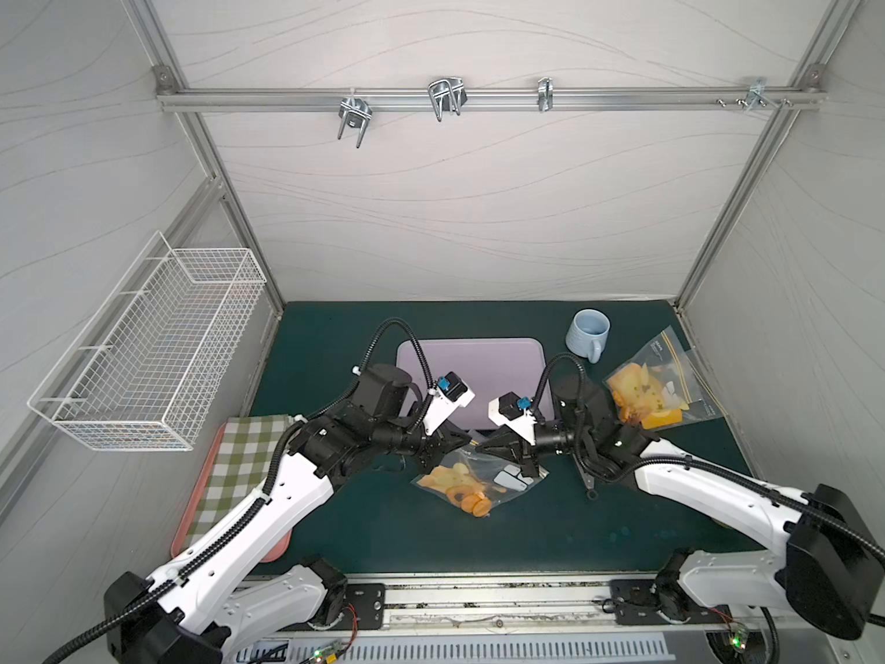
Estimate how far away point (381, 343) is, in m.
0.562
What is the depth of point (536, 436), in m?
0.671
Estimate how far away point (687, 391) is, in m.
0.849
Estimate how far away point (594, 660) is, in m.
0.713
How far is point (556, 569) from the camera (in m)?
0.801
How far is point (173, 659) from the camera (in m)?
0.364
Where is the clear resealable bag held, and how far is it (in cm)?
(682, 393), 85.3 cm
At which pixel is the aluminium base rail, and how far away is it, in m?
(500, 602), 0.769 m
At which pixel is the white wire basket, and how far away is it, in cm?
(148, 368), 69.8 cm
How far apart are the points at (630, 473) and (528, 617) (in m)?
0.366
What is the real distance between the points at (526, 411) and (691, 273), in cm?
82.5
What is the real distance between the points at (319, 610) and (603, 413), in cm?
52.0
